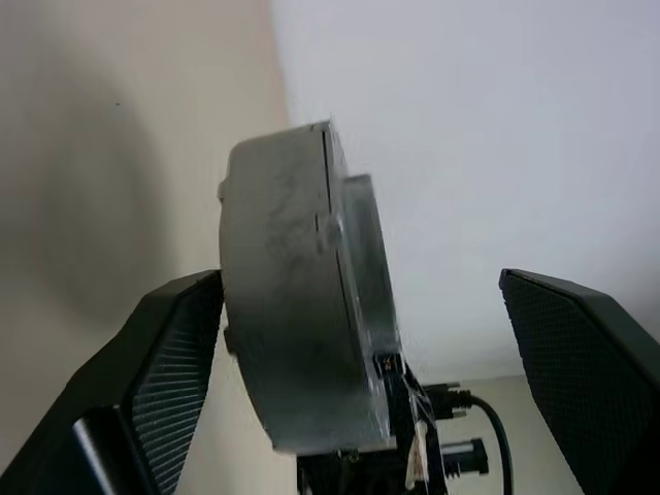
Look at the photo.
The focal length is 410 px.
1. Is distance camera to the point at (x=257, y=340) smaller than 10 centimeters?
yes
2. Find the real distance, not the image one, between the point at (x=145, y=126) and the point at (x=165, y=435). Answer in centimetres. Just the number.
13.1
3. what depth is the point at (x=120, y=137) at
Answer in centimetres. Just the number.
14.3
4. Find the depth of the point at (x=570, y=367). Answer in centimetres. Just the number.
7.3
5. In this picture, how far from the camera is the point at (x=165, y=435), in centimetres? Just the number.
6.6
